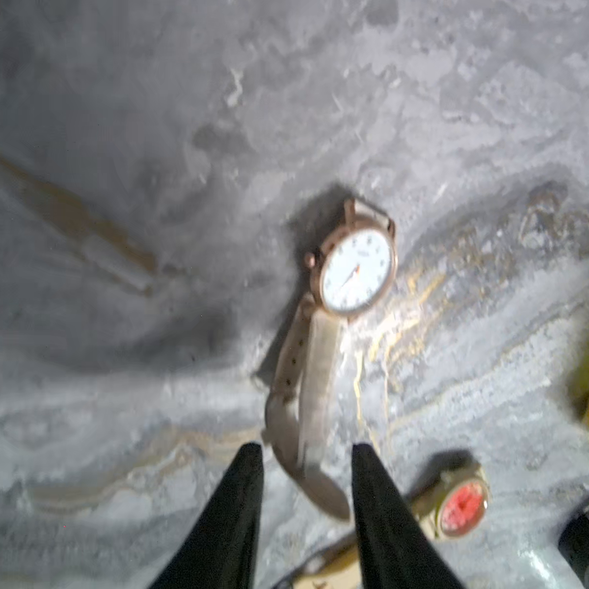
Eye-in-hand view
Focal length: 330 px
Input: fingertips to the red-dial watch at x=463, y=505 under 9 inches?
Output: yes
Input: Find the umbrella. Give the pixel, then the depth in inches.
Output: not in view
